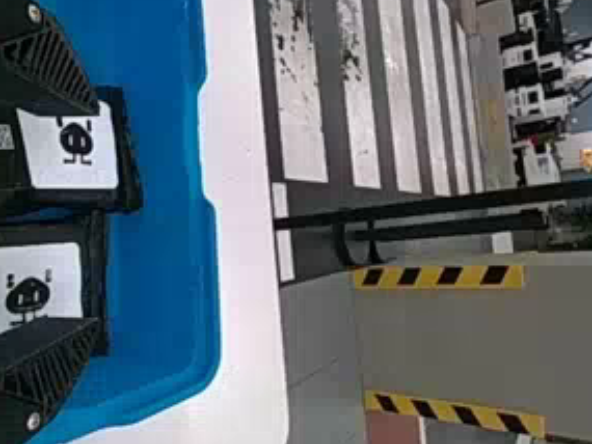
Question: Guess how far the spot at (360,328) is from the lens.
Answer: 2.39 m.

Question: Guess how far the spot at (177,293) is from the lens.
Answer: 0.29 m.

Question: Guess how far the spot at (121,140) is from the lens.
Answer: 0.28 m.

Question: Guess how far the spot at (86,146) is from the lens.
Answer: 0.25 m.

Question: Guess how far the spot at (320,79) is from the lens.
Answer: 2.37 m.

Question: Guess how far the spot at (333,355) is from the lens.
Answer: 2.17 m.

